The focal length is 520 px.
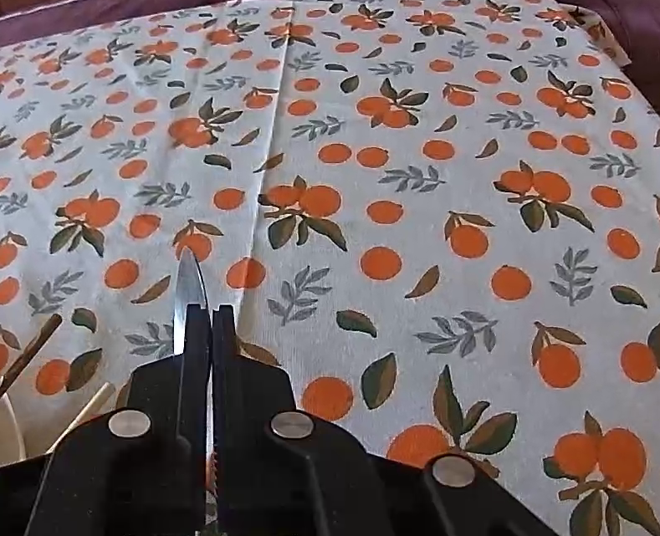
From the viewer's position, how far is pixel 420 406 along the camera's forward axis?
0.210 meters

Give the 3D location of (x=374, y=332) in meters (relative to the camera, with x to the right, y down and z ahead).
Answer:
(0.021, 0.030, 0.236)

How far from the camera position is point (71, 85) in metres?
0.439

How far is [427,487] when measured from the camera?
75 mm

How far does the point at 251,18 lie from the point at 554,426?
0.480 meters

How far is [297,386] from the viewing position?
220mm

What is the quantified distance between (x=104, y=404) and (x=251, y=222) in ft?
0.428

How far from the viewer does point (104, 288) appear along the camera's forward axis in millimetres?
261

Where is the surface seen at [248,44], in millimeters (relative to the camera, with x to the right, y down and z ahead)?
(-72, -210, 450)

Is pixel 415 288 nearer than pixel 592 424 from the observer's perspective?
No

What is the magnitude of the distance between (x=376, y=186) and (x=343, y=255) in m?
0.057

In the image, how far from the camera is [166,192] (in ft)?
1.026

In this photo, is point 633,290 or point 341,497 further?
point 633,290

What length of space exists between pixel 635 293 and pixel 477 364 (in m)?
0.098

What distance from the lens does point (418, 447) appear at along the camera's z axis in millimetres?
198

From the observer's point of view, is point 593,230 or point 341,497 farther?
point 593,230

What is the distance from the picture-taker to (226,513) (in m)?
0.072
